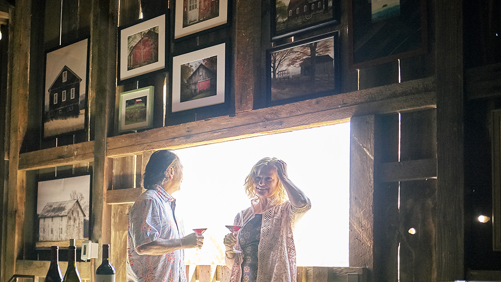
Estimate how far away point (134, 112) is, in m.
4.793
